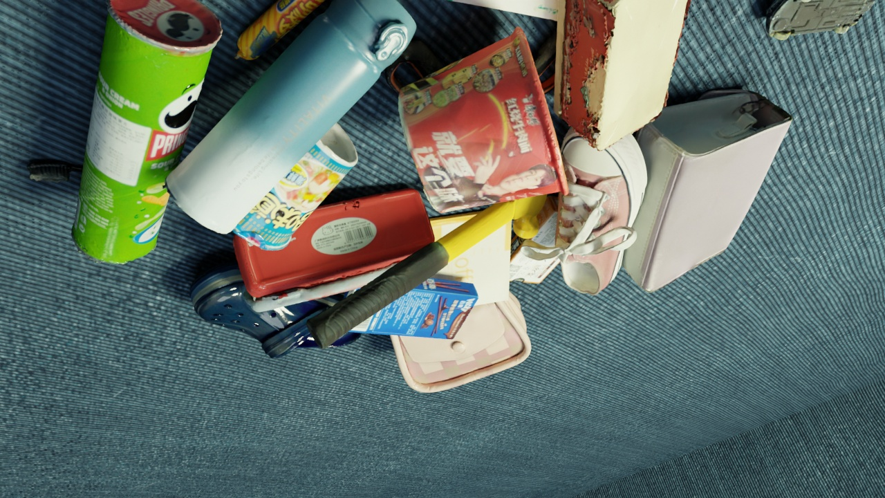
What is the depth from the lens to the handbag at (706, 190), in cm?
70.1
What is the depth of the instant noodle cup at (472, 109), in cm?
51.7
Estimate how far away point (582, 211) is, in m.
0.633
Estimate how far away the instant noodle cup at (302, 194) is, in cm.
56.3
